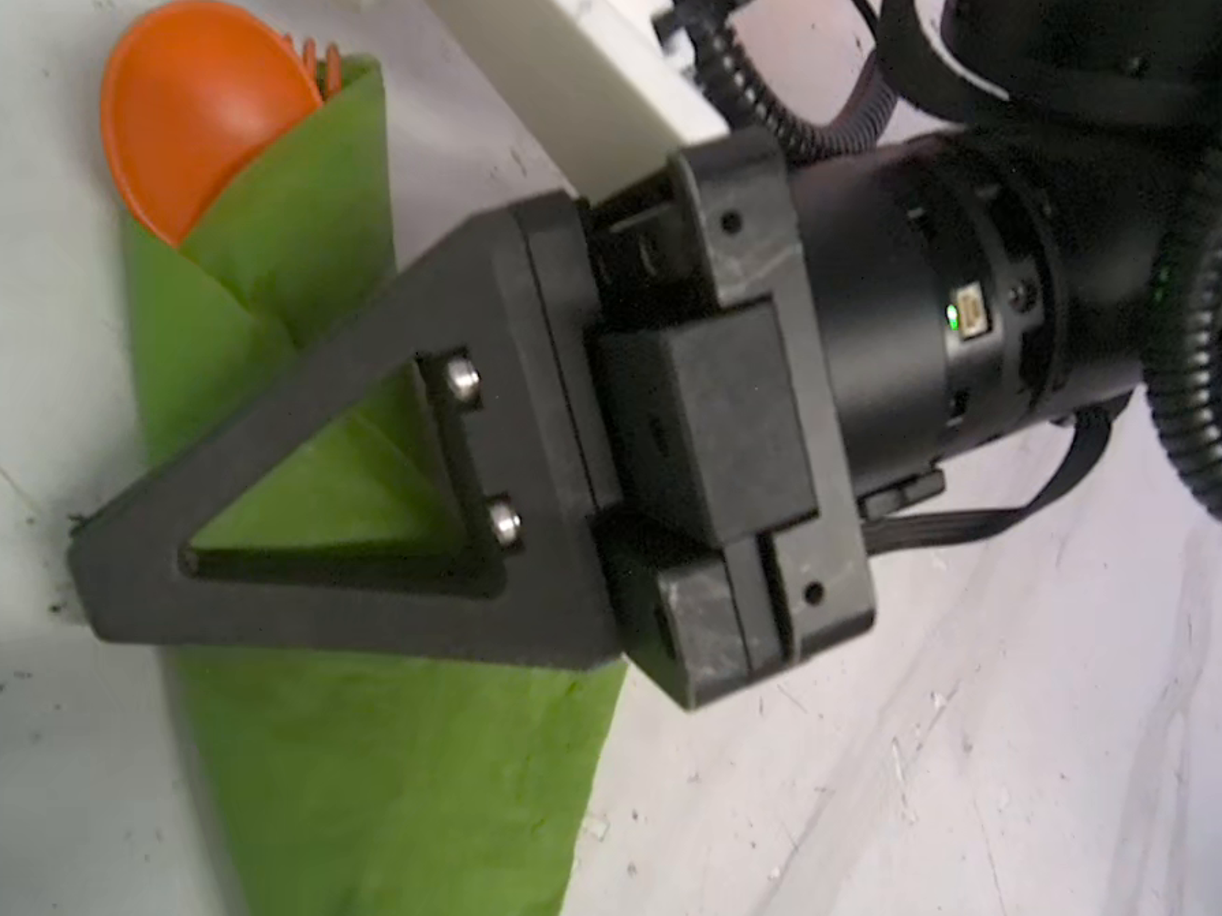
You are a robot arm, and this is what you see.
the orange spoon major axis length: 1.5in
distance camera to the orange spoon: 6.6in
